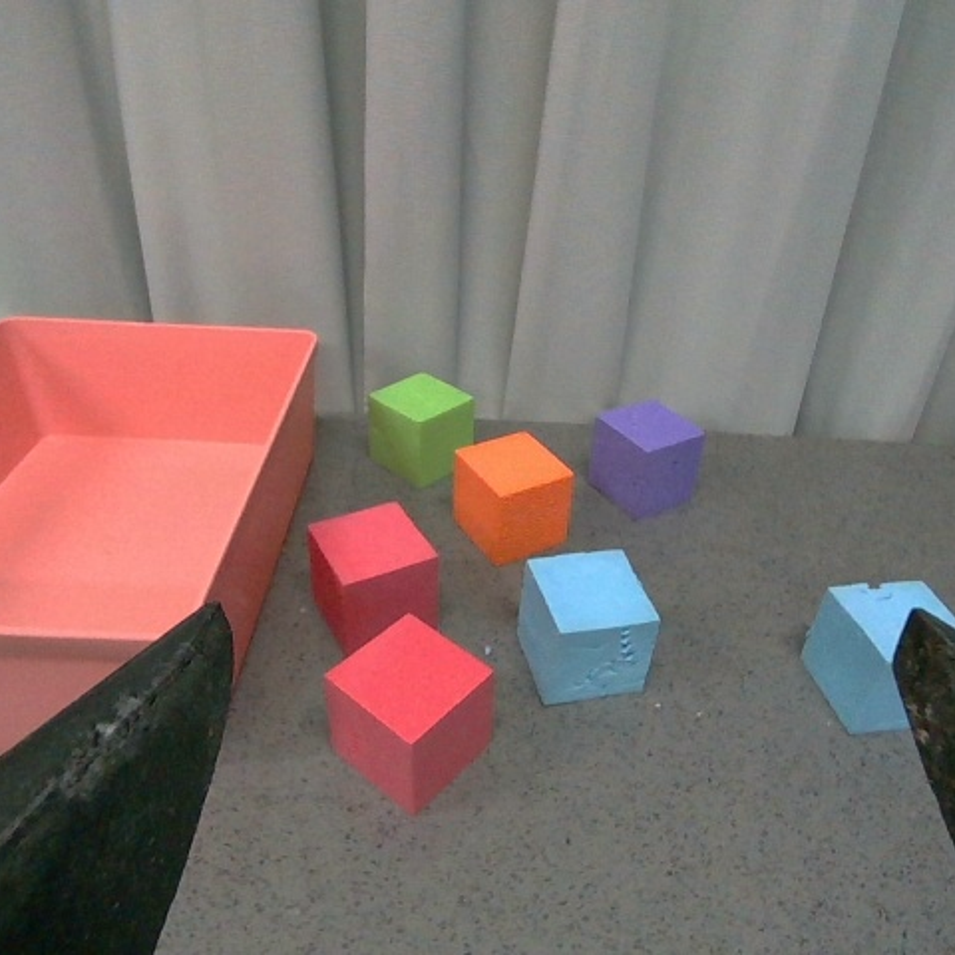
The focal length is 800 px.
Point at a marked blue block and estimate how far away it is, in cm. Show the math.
Position in the image: (589, 621)
Edges: (578, 554), (598, 696)
Apparent size = √((598 - 578)² + (696 - 554)²) = 143 px
True size ≈ 8.2 cm
Depth = focal length × true size / apparent size = 800 × 8.2 / 143 = 45.9 cm
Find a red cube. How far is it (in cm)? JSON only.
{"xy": [412, 697], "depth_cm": 37.6}
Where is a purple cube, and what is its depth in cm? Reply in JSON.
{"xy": [647, 448], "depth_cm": 57.9}
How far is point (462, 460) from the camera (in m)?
0.553
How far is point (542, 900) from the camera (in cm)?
35.6
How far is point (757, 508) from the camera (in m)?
0.631
